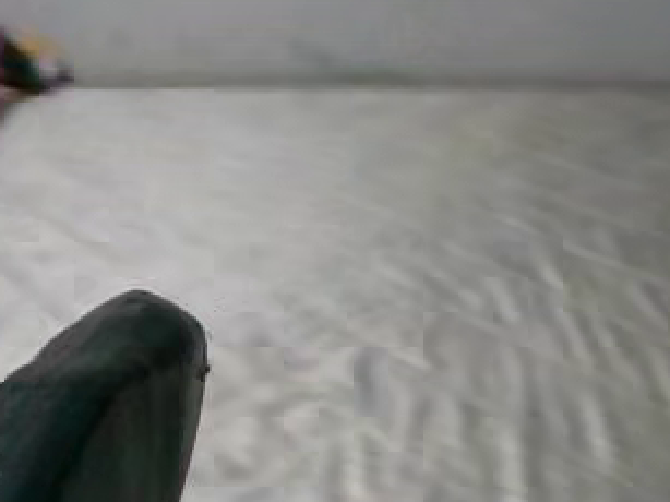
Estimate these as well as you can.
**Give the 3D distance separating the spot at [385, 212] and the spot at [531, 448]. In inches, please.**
It's about 17.4 inches.

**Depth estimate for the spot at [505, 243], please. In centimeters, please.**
Maybe 99.0 centimeters.

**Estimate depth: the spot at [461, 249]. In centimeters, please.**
It's roughly 97.9 centimeters from the lens.

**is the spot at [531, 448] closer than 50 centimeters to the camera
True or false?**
False.

